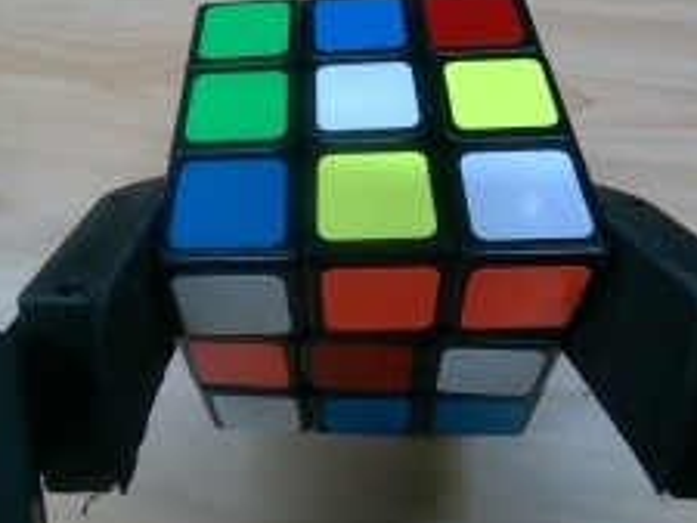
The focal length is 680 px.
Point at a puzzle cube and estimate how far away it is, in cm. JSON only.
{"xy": [373, 199], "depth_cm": 8.4}
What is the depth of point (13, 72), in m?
0.224
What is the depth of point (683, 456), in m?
0.071
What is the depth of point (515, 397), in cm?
9.8
